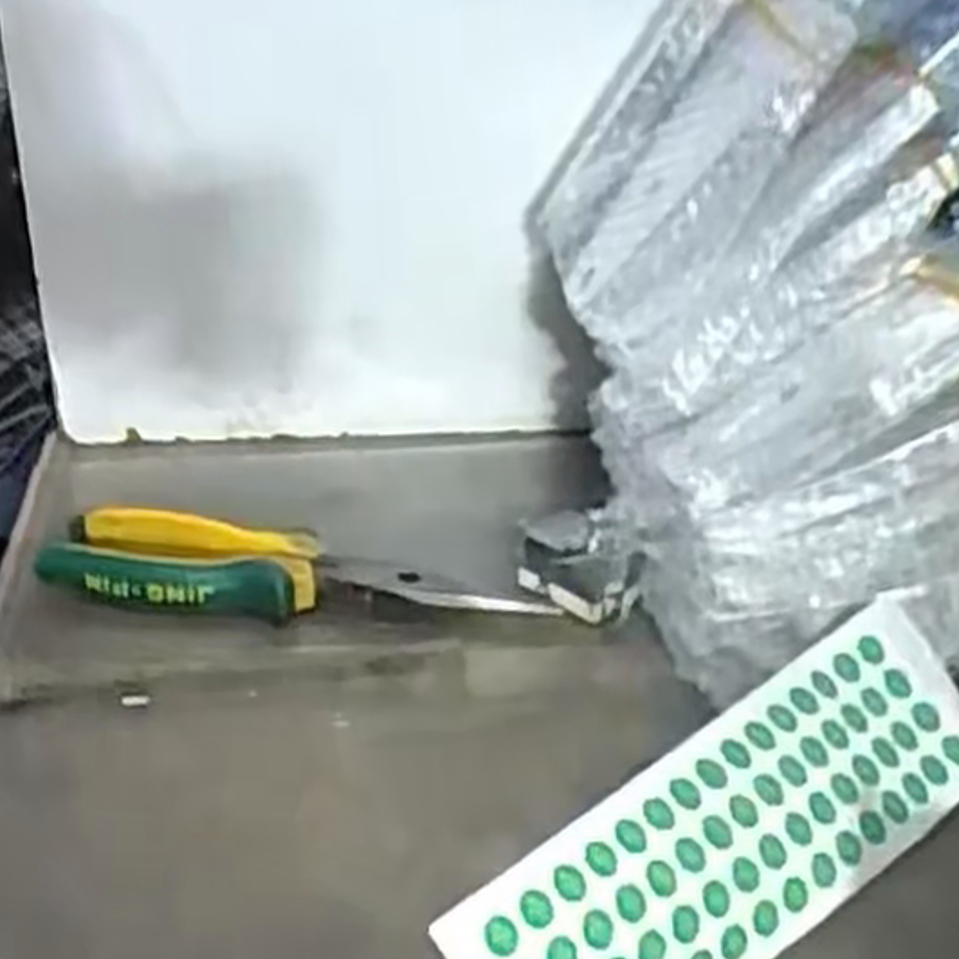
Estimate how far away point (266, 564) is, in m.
0.531
